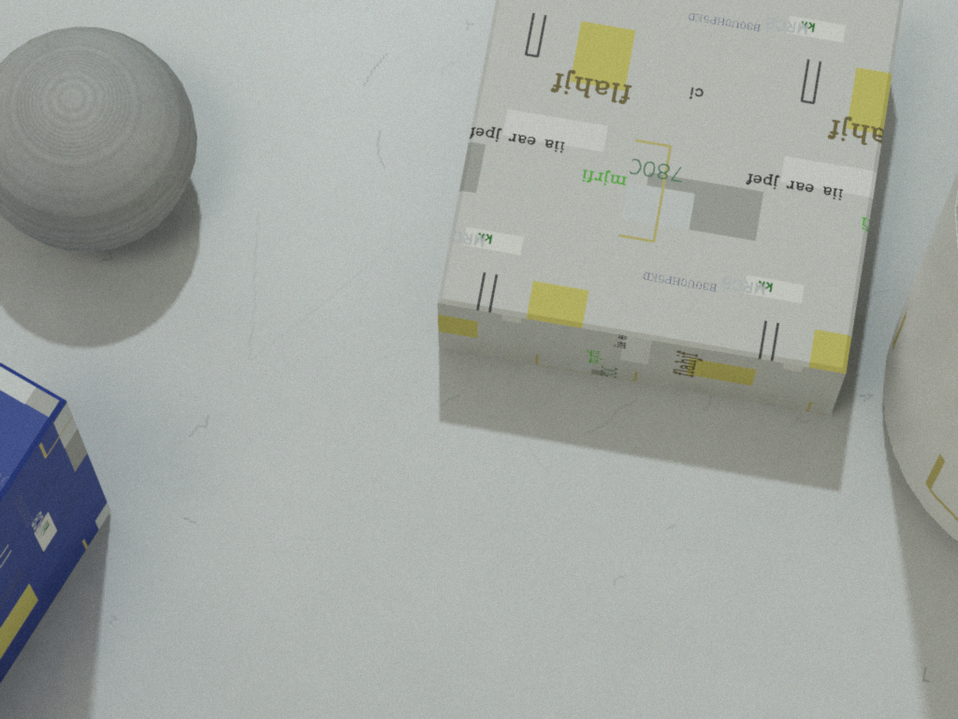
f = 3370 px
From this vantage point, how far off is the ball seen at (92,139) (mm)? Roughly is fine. 622 mm.
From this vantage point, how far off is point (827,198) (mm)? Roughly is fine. 632 mm.
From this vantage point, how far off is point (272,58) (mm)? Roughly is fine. 672 mm.
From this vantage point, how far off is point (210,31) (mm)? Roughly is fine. 673 mm.
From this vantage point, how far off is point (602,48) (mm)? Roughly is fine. 641 mm.
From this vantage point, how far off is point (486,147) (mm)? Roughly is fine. 635 mm.
